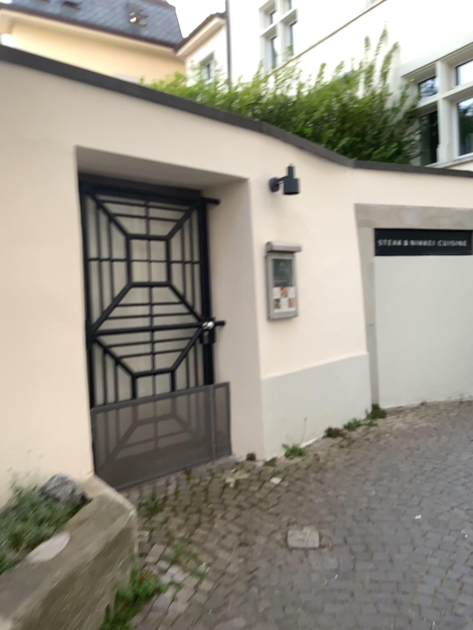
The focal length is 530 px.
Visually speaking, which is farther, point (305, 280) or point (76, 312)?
point (305, 280)

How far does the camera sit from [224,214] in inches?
160

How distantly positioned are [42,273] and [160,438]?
1545 mm

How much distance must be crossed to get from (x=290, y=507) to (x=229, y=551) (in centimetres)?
61

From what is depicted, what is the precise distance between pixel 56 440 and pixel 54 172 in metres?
1.40

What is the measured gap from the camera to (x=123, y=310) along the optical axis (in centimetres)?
366

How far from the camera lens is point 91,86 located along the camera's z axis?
2.96 metres

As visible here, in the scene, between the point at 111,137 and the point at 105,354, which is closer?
the point at 111,137

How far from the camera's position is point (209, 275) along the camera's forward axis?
422cm

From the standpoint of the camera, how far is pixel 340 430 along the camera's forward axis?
183 inches

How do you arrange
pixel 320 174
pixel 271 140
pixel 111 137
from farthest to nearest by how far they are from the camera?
pixel 320 174 → pixel 271 140 → pixel 111 137

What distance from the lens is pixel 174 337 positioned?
157 inches

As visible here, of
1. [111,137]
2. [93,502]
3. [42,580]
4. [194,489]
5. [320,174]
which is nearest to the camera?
[42,580]

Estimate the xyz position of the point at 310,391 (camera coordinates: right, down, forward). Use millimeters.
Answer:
(612, 656, 4453)

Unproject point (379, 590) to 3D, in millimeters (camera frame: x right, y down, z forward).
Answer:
(642, 1257, 2402)

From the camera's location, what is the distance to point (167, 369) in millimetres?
3904

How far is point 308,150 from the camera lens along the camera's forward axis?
4.71 metres

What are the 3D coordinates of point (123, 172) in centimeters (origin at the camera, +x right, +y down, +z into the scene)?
(-74, -92, 345)

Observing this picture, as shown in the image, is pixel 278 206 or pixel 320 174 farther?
pixel 320 174

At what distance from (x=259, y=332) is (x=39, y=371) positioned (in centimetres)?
172

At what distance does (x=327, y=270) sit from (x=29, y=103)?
290 cm

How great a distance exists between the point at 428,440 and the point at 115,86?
11.6ft

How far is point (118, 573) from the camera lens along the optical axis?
89.0 inches
